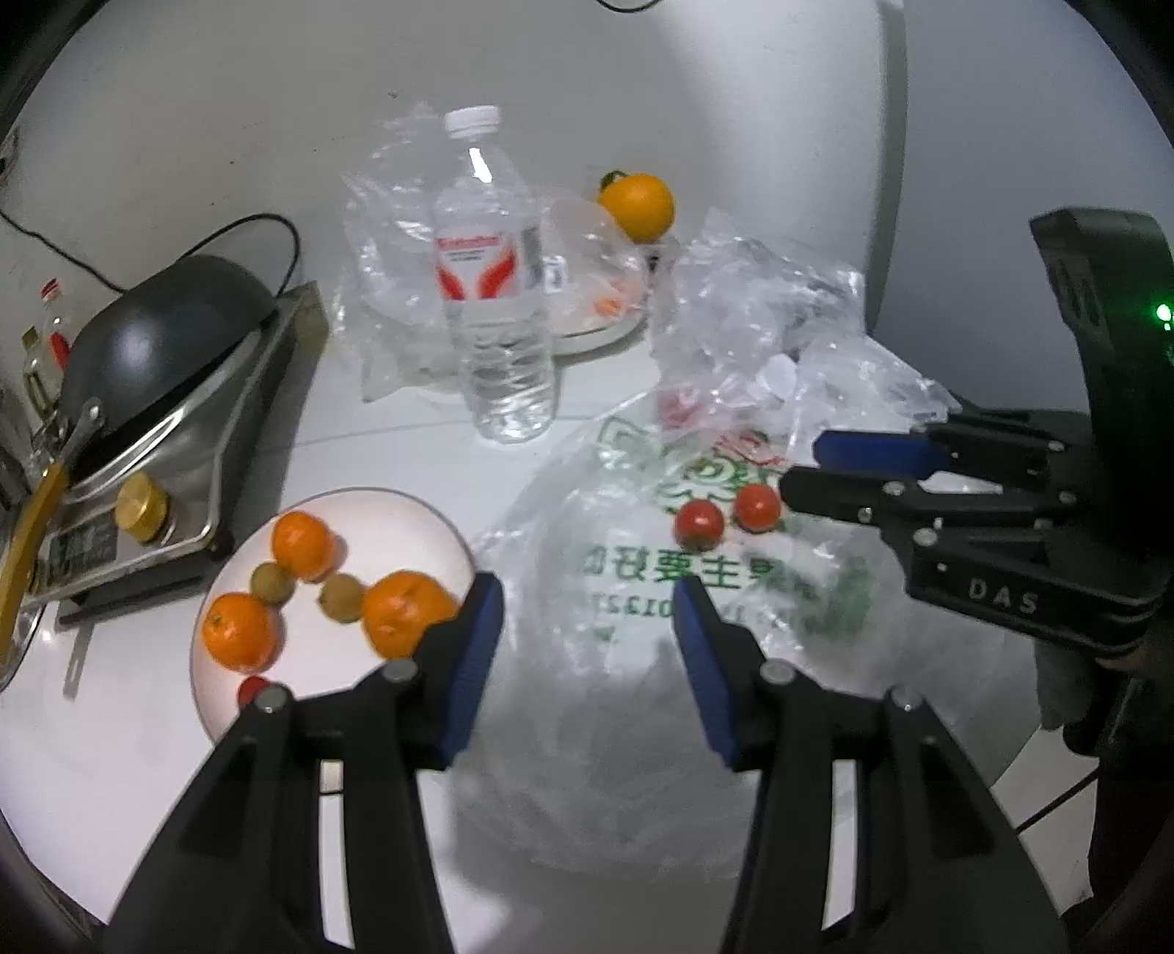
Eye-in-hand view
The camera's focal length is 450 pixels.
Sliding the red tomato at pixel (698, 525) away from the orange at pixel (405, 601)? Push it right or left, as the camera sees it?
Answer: right
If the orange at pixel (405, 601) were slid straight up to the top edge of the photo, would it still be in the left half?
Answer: yes
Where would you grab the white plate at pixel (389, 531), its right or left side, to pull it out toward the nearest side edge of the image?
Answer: left
